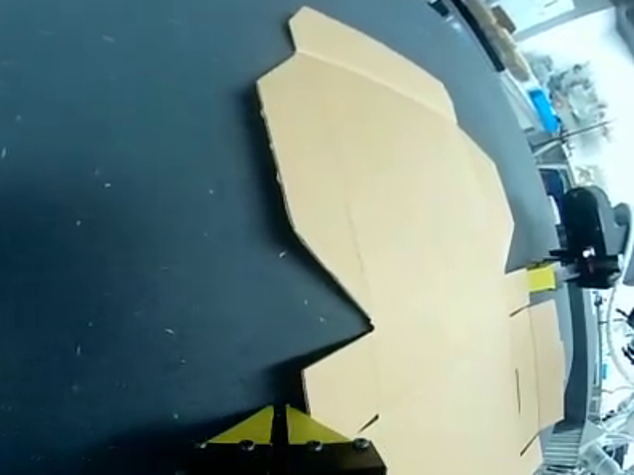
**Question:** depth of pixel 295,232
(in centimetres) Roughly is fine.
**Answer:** 12 cm

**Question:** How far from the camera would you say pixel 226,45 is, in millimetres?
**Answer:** 132 mm

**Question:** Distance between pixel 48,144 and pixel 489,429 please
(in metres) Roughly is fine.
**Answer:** 0.28 m

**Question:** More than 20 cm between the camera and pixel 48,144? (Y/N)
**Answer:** N

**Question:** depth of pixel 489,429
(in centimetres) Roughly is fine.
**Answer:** 19 cm

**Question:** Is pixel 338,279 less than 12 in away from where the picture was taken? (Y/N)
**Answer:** Y

